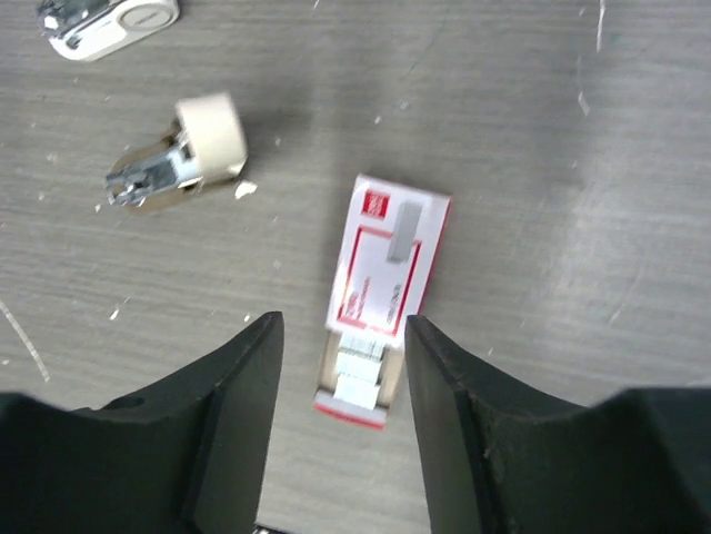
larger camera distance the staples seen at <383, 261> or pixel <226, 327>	pixel <226, 327>
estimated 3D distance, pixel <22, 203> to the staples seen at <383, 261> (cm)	19.9
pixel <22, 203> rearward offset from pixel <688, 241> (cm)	6.7
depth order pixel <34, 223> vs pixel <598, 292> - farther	pixel <34, 223>
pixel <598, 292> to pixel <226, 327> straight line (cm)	17.2
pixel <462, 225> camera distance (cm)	18.3
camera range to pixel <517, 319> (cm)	18.8
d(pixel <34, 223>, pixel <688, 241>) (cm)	30.7
